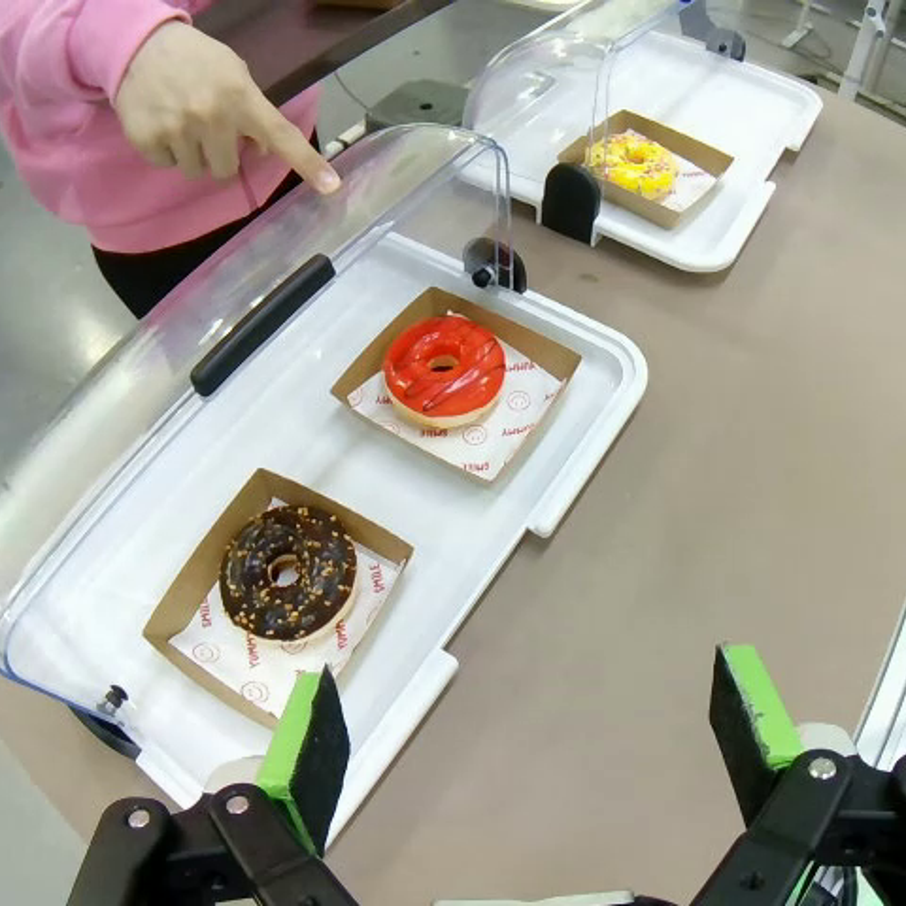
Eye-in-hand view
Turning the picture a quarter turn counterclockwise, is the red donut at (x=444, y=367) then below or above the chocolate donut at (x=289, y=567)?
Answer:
above
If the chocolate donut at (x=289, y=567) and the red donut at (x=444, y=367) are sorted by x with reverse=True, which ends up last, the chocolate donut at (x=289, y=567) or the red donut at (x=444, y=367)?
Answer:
the chocolate donut
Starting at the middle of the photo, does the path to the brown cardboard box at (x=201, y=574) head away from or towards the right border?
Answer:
away from
